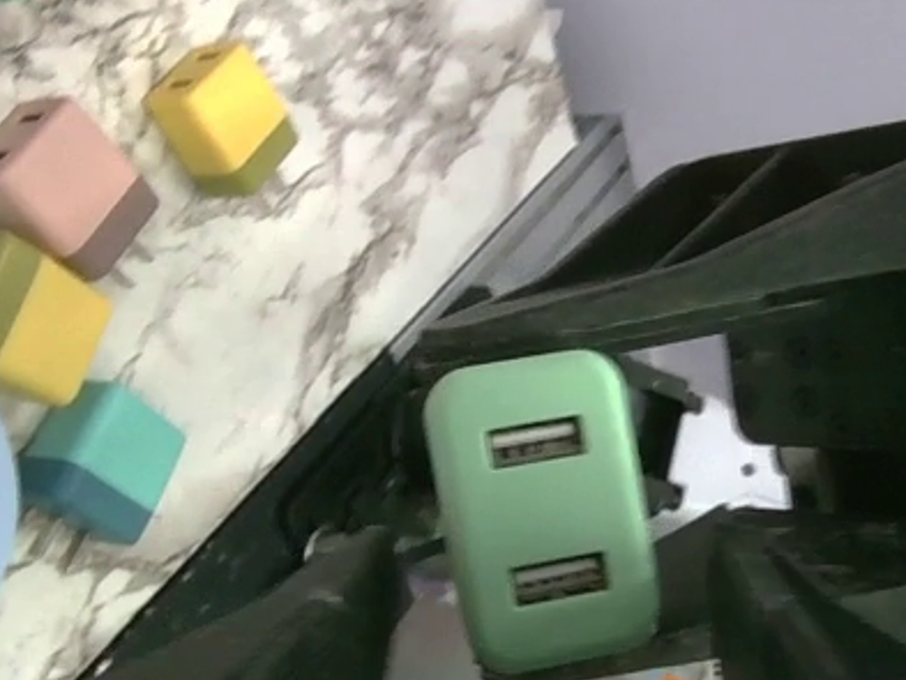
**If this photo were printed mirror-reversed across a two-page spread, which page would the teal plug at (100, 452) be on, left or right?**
right

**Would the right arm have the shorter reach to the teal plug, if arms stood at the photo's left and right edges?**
no

